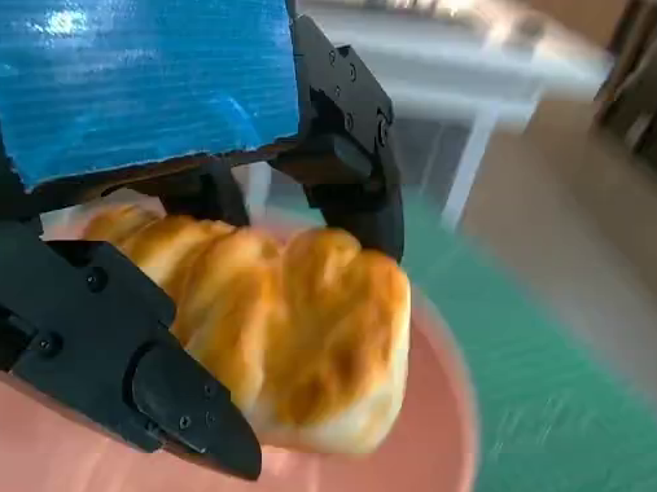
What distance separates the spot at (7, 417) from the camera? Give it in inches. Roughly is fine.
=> Approx. 7 inches.
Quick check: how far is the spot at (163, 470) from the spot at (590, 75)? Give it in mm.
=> Approx. 964 millimetres.
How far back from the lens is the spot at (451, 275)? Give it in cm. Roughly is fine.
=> Approx. 41 centimetres.
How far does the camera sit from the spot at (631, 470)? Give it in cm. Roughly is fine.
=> Approx. 28 centimetres.
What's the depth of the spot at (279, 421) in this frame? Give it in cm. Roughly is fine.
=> Approx. 12 centimetres.
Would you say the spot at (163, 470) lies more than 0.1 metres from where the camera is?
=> Yep.
